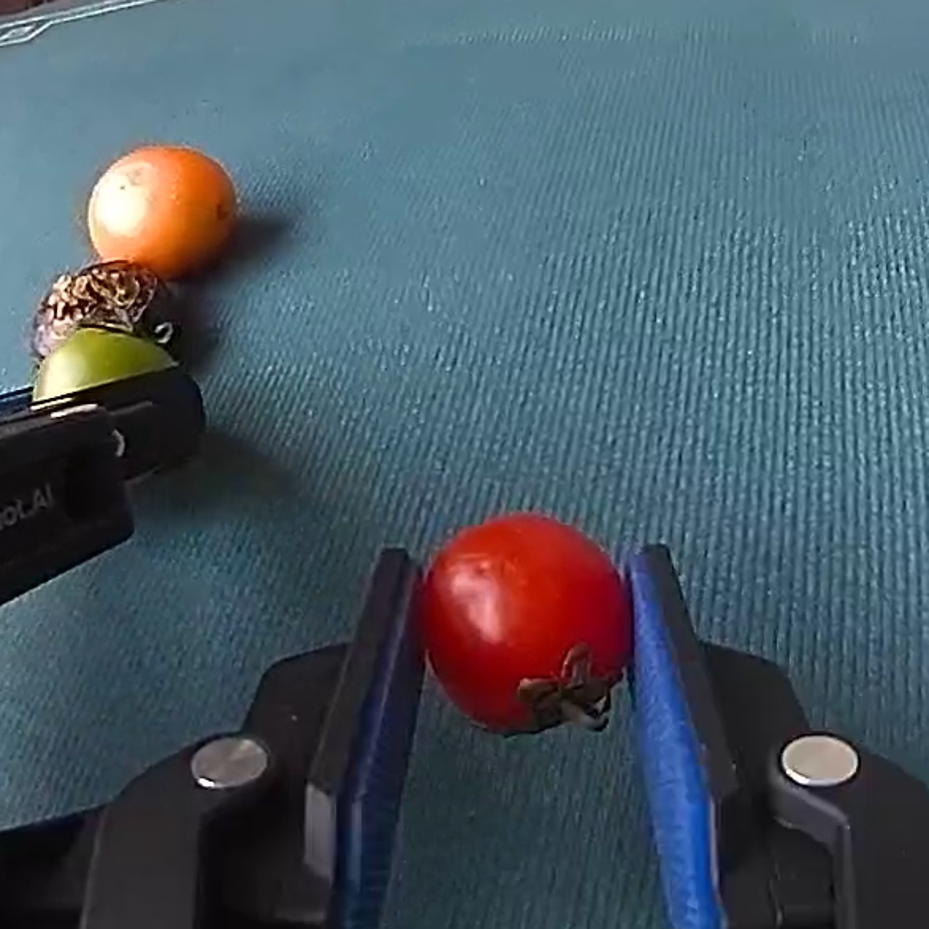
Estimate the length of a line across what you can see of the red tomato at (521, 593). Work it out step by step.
True span ≈ 2.7 cm
Edges: (514, 514), (536, 733)
Span in pixels = √((536 - 514)² + (733 - 514)²) = 220 px
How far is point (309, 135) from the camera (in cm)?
30.2
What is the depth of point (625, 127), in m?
0.273
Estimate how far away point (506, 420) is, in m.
0.202
